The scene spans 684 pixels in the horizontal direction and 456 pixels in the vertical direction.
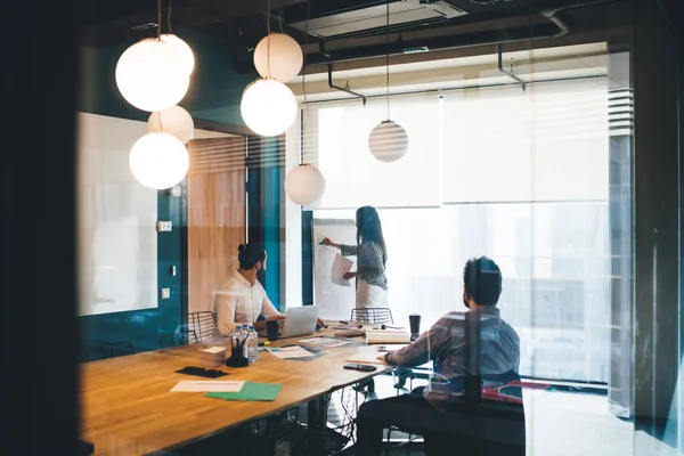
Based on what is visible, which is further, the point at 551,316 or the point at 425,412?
the point at 551,316

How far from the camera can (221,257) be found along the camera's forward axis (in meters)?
6.16

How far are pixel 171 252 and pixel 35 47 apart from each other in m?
4.90

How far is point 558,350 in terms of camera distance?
399cm

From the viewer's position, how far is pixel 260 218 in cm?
640

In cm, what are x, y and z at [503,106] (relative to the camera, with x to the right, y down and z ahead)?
(124, -93, 483)

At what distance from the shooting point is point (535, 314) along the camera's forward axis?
4.03 meters

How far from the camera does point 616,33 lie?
4.50 metres

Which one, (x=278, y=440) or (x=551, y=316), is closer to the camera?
(x=278, y=440)

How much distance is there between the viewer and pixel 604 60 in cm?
451

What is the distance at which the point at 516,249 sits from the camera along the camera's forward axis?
402 cm

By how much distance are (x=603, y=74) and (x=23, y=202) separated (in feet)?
14.9

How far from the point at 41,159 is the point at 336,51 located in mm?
5021

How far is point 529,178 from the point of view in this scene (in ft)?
14.6

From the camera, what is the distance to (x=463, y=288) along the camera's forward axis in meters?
3.21

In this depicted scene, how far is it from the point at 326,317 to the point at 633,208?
88.0 inches

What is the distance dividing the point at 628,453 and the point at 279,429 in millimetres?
2207

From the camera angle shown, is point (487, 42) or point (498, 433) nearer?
point (498, 433)

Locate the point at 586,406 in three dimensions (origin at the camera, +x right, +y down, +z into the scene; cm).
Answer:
(156, 114, 402)

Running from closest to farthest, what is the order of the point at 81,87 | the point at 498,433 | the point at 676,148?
1. the point at 81,87
2. the point at 498,433
3. the point at 676,148

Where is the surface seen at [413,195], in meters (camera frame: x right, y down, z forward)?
(0.59, -0.27, 5.19)

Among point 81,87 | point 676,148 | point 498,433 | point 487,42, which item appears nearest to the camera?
point 81,87

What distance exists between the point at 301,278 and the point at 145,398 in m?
3.77
